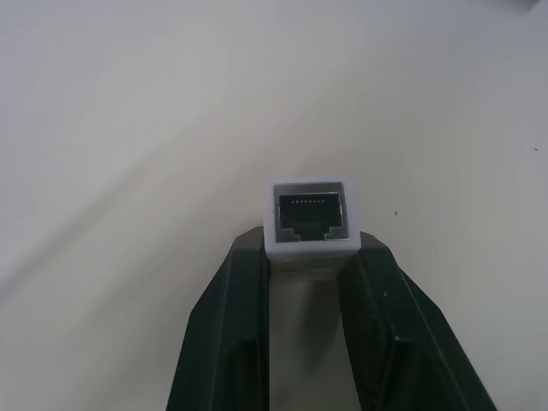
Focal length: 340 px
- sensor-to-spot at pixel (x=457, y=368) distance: 57 millimeters
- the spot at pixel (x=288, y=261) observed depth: 82 millimeters
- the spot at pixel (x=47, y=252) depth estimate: 99 millimeters
